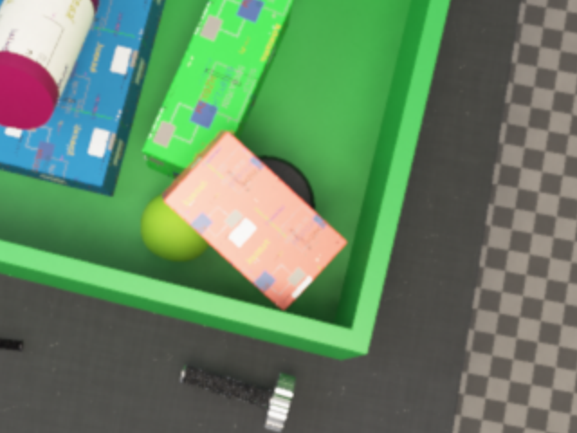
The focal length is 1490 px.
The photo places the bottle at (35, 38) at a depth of 1.10m.
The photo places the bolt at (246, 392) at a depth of 1.24m.
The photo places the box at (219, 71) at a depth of 1.20m.
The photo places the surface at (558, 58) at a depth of 2.00m.
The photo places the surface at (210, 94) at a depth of 1.20m.
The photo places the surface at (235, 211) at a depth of 1.12m.
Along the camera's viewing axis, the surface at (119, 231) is 1.27m out.
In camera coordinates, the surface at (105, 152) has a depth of 1.21m.
